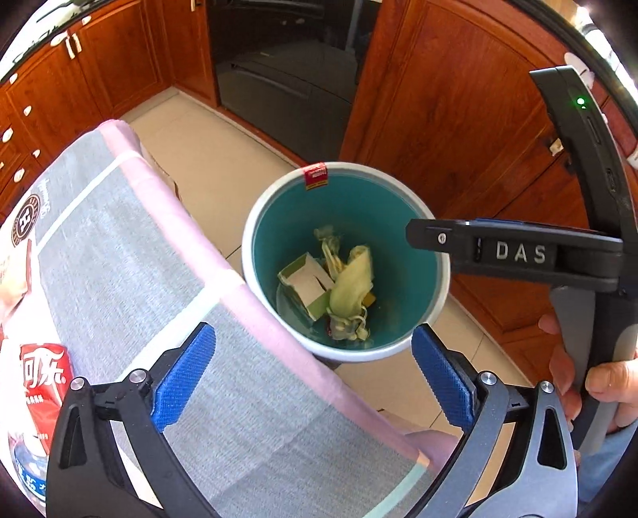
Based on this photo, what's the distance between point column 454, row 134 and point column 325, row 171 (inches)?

About 10.2 in apart.

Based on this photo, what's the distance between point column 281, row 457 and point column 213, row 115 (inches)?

About 47.9 in apart.

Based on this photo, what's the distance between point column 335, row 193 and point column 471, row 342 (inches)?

About 27.9 in apart.

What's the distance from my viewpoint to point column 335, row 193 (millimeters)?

Somewhere near 329 mm.

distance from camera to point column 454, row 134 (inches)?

About 13.2 in from the camera.

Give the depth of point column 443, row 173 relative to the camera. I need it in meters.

Approximately 0.411 m.

